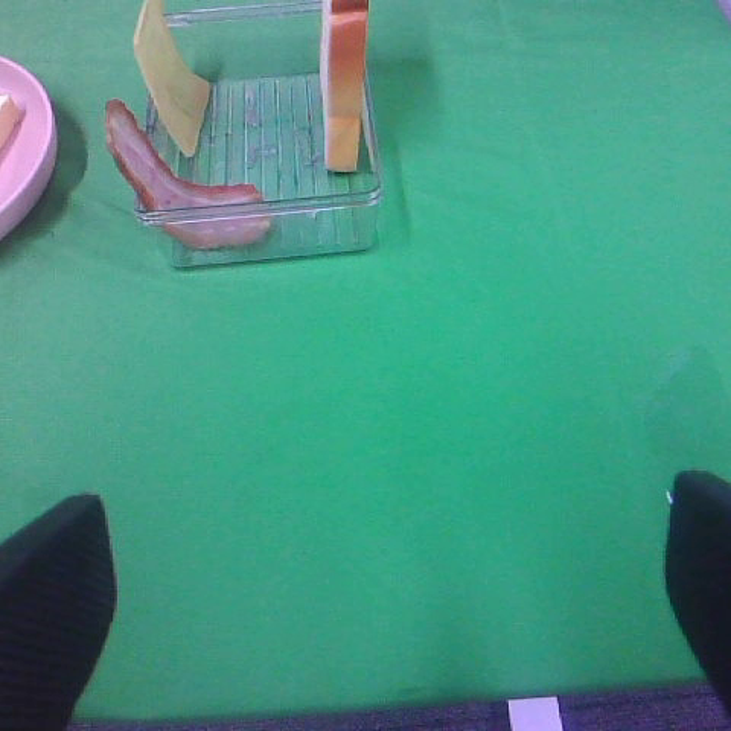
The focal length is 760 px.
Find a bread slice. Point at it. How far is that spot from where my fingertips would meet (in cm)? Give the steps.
Where the fingertips would meet: pixel (378, 535), depth ≈ 12.0 cm
Bread slice: pixel (344, 41), depth ≈ 40.9 cm
Forward = object depth - fingertip depth = 40.9 - 12.0 = 28.9 cm
Right of the fingertips ≈ -1.7 cm
Down from the fingertips ≈ -18.9 cm
Distance = √(forward² + right² + down²) = √(28.9² + (-1.7)² + (-18.9)²) = 34.6 cm
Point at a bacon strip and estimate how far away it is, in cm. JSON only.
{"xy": [162, 191], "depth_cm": 42.1}
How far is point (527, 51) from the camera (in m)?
0.550
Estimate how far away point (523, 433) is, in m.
0.371
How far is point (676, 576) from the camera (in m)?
0.118
